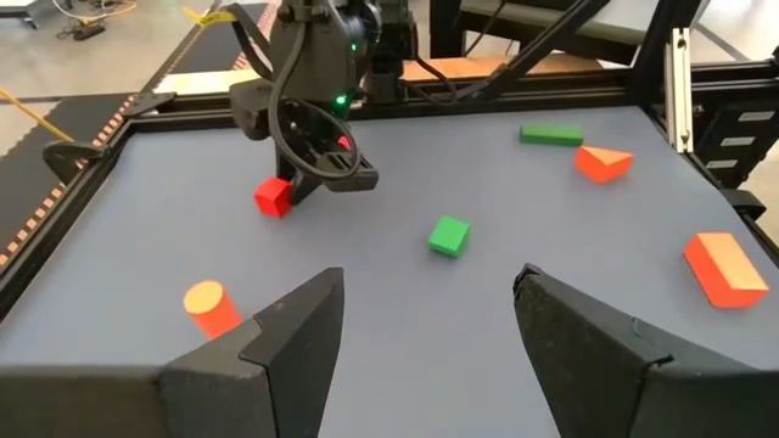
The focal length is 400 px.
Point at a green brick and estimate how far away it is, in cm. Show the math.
Location: (550, 135)
Opposite edges: (520, 131), (582, 137)
Apparent size = √((582 - 520)² + (137 - 131)²) = 62 px
Actual size ≈ 7.6 cm
Depth = focal length × actual size / apparent size = 400 × 7.6 / 62 = 49.0 cm
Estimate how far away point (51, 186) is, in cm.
185.5
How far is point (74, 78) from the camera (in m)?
2.81
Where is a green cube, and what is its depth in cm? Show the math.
Location: (449, 235)
Opposite edges: (432, 231), (466, 242)
Apparent size = √((466 - 432)² + (242 - 231)²) = 36 px
Actual size ≈ 3.4 cm
Depth = focal length × actual size / apparent size = 400 × 3.4 / 36 = 37.8 cm
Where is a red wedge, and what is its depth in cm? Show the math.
Location: (604, 163)
Opposite edges: (600, 183), (605, 148)
Apparent size = √((605 - 600)² + (183 - 148)²) = 35 px
Actual size ≈ 4.0 cm
Depth = focal length × actual size / apparent size = 400 × 4.0 / 35 = 45.7 cm
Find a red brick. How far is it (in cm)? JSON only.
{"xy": [727, 268], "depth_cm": 33.1}
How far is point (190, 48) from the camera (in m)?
2.98
